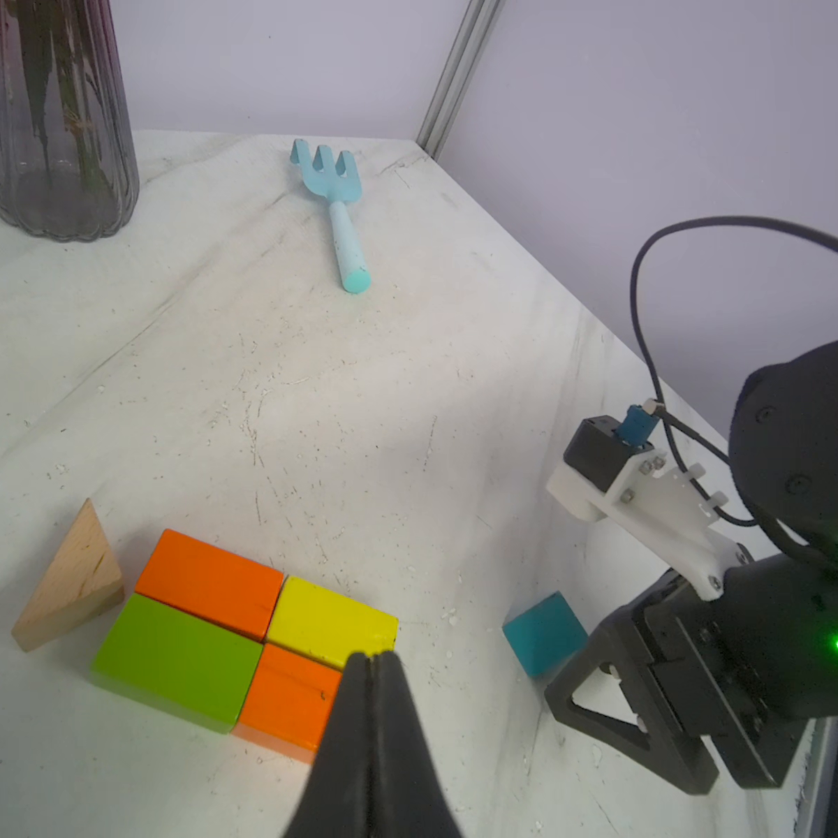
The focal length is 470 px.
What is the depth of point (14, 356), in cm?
27.6
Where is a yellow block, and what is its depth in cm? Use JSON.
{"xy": [325, 626], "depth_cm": 22.2}
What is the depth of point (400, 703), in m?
0.079
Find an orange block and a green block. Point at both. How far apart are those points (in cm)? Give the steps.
Orange block: pixel (203, 580), depth ≈ 21.5 cm
Green block: pixel (175, 661), depth ≈ 19.3 cm
Difference across the image ≈ 2.4 cm
Depth difference = 21.5 - 19.3 = 2.2 cm
Distance = sqrt(difference across the image^2 + depth difference^2) = sqrt(2.4^2 + 2.2^2) = 3.3 cm
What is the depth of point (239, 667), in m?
0.200
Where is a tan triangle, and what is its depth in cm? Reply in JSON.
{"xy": [77, 591], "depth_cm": 19.5}
